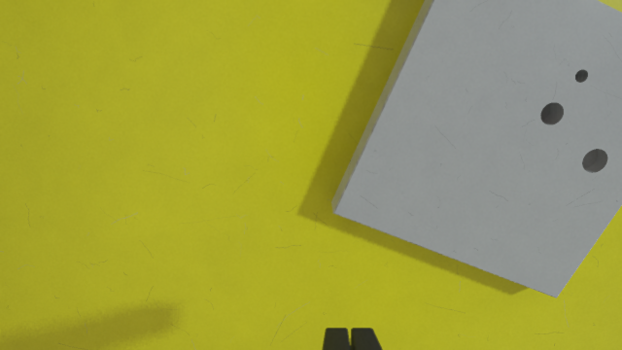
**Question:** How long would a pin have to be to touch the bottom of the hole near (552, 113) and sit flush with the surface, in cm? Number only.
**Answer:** 0.8

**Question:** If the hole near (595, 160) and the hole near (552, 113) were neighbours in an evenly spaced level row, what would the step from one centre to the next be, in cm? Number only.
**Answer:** 2.5

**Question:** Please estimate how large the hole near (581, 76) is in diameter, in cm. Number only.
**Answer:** 0.4

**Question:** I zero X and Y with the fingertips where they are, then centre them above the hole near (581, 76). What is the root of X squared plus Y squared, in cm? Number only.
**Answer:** 10.9

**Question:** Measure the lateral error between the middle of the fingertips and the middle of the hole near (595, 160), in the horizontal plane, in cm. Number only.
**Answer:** 10.2

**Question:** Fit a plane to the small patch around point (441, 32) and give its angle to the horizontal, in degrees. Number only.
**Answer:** 0

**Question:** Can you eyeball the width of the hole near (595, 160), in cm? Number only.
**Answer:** 0.9

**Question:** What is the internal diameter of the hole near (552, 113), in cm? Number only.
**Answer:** 0.8

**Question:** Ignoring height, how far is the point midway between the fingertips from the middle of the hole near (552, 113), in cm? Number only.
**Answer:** 9.5

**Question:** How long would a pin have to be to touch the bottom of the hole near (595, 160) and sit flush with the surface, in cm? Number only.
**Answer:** 0.6

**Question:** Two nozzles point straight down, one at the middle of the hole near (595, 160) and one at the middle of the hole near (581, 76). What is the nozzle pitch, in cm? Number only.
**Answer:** 3.2

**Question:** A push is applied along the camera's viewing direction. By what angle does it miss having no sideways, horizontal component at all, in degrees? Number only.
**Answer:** 19

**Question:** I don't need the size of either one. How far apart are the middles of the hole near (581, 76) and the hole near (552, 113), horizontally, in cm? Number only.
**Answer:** 1.5

